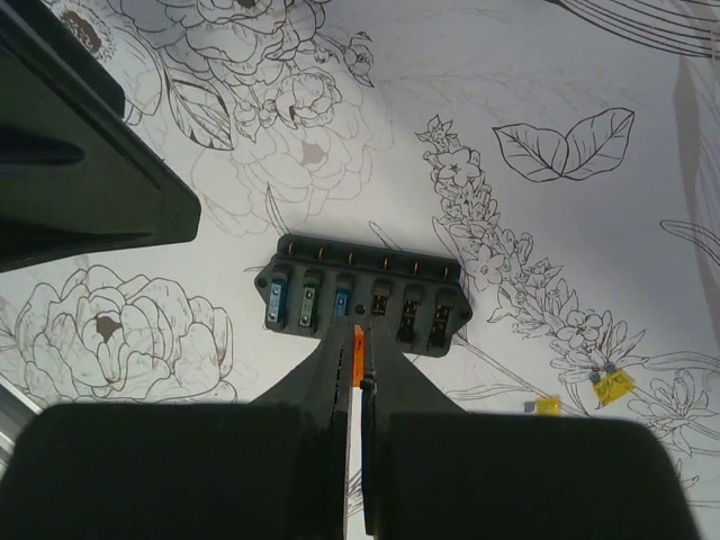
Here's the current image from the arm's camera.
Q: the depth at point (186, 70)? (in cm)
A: That's 22 centimetres.
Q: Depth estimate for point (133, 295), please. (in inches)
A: It's about 10 inches away.
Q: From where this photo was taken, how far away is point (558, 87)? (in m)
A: Roughly 0.21 metres from the viewpoint.
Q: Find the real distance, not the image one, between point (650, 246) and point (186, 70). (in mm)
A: Somewhere around 250 millimetres.
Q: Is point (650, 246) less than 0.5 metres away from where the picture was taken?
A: Yep.
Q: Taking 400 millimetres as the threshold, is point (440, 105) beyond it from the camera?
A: Nope.
